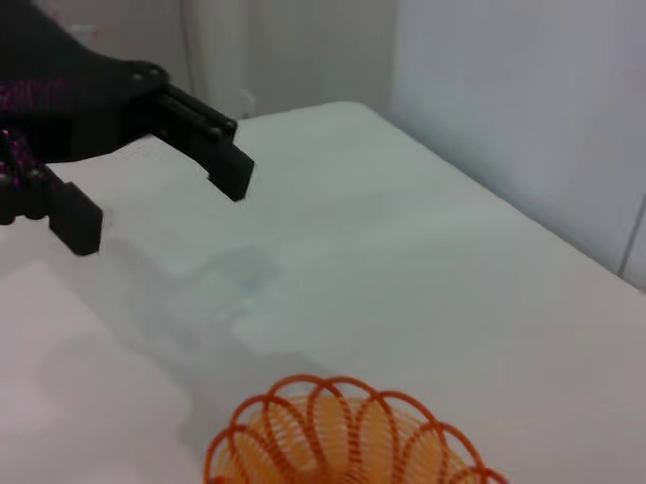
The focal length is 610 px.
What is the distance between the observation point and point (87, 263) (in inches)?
20.28

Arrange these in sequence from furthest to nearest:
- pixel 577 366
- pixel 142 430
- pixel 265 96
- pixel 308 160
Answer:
pixel 265 96, pixel 308 160, pixel 577 366, pixel 142 430

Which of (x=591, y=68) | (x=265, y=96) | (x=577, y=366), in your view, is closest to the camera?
(x=577, y=366)

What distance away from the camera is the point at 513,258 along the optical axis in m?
0.537

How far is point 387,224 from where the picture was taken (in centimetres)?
57.7

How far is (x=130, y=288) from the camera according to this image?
0.489 m

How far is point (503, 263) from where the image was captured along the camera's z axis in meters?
0.531

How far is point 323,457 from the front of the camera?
0.330m

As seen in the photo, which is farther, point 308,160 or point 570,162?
point 308,160

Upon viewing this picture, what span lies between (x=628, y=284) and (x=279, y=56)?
0.890m

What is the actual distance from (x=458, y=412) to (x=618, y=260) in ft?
0.768

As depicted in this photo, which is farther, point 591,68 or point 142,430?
point 591,68

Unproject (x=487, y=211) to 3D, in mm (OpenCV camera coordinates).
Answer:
(154, -32, 600)

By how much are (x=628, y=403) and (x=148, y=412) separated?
31.2 cm

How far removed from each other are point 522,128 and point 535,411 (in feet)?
0.968

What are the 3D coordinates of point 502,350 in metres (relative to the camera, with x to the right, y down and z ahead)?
(0.125, 0.077, 0.444)

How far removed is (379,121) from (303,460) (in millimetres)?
519

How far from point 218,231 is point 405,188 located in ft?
0.657

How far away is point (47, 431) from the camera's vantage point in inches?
14.91

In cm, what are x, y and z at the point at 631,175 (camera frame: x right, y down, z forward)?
(24.4, -5.5, 49.9)

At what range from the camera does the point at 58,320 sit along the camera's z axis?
0.459 metres

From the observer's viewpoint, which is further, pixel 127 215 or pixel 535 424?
pixel 127 215

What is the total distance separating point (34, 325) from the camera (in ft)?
1.488
